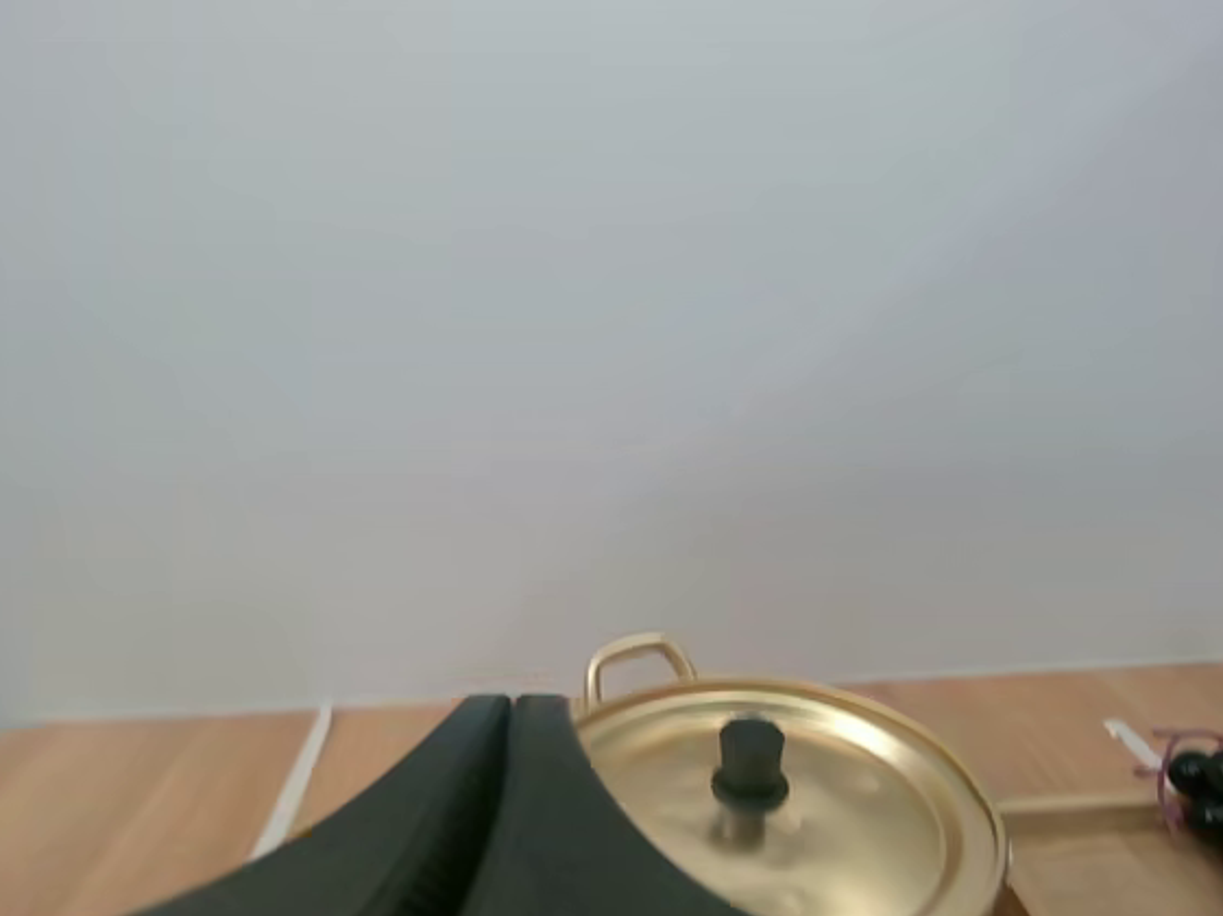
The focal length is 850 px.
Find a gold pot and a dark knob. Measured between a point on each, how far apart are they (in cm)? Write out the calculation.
Gold pot: pixel (864, 845), depth ~ 28.5 cm
Dark knob: pixel (748, 784), depth ~ 29.5 cm
Offset in the image plane ~ 4.1 cm
Depth offset = 29.5 - 28.5 = 1.0 cm
Total distance = sqrt(offset in the image plane**2 + depth offset**2) = sqrt(4.1**2 + 1.0**2) = 4.2 cm
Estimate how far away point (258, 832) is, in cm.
40.8
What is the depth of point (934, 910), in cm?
25.2
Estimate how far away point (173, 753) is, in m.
0.474
